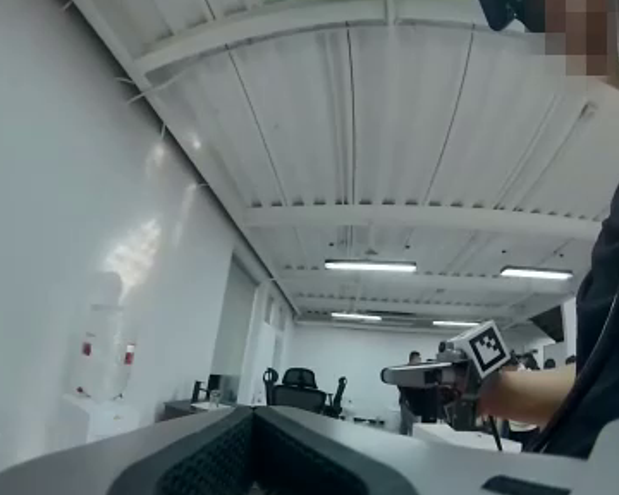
(1) What's the depth to the spot at pixel (122,238), in m?
Solution: 1.40m
(2) How far off is the spot at pixel (219,129) from whoever took this picture, in m?
Solution: 2.03m
(3) What's the distance between the spot at pixel (473,231) and the spot at pixel (203,195), in m?
Solution: 3.12m
(4) Compute the depth of the spot at pixel (473,231) in camera coordinates. Use m.
Solution: 3.07m
(5) Does the camera see the spot at pixel (45,439) from a shorter distance than the spot at pixel (203,195)?
Solution: yes
